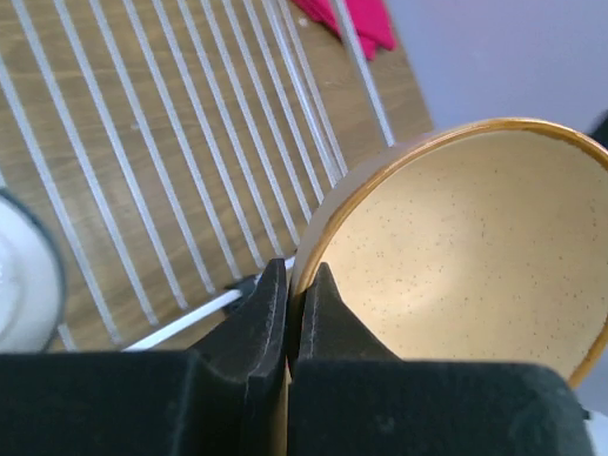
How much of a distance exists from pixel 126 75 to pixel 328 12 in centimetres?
27.8

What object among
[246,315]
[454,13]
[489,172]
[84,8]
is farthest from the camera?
[454,13]

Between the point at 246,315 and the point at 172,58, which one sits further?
the point at 172,58

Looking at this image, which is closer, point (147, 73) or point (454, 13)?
point (147, 73)

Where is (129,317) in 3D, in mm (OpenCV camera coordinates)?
(-120, 62, 323)

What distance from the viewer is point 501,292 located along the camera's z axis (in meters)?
0.170

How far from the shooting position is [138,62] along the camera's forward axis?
1.193 feet

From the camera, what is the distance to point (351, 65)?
22.76 inches

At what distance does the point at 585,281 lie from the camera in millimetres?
159

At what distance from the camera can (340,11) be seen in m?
0.427

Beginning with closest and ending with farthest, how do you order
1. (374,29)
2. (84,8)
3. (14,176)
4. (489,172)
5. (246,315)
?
(246,315) < (489,172) < (14,176) < (84,8) < (374,29)

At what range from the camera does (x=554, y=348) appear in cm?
16.5

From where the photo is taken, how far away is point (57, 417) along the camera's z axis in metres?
0.032

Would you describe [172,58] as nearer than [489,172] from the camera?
No

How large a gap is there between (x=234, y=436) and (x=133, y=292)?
295 mm

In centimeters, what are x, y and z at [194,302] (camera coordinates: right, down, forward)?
(-8.4, 5.7, 36.1)

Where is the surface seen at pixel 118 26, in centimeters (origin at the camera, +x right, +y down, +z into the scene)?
(-14.5, -15.7, 35.7)

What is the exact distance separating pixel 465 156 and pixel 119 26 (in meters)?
0.319

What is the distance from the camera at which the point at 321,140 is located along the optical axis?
50.6 cm

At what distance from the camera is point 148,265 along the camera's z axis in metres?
0.340

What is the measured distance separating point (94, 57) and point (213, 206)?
142 mm

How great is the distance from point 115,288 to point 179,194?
0.089m

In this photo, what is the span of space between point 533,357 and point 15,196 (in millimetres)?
295
